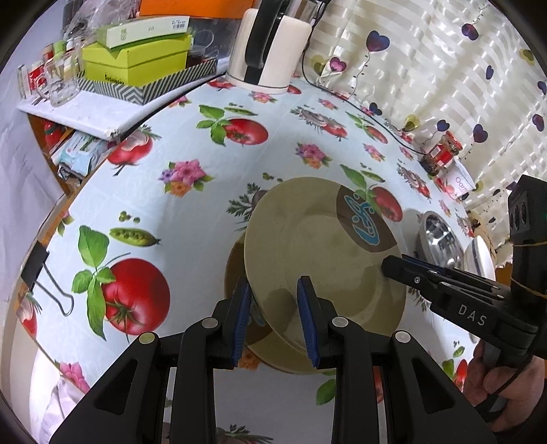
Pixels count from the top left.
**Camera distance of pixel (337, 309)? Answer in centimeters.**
roughly 13.7cm

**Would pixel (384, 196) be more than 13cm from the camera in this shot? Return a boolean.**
true

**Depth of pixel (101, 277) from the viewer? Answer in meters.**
roughly 0.138m

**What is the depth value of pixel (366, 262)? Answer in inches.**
roughly 6.6in

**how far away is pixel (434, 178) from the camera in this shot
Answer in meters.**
roughly 0.454m

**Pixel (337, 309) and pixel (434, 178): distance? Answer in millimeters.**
roughly 560mm

